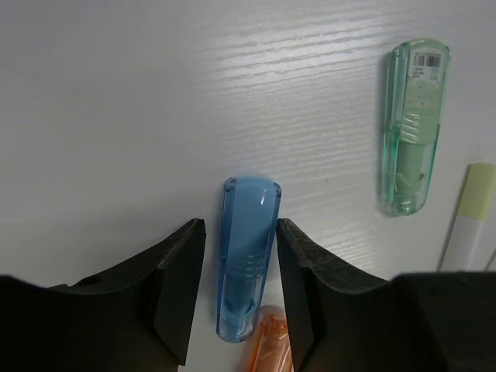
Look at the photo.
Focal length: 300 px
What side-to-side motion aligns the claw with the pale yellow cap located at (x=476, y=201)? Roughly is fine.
right 13 centimeters
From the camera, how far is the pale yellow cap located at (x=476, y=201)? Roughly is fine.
16 centimeters
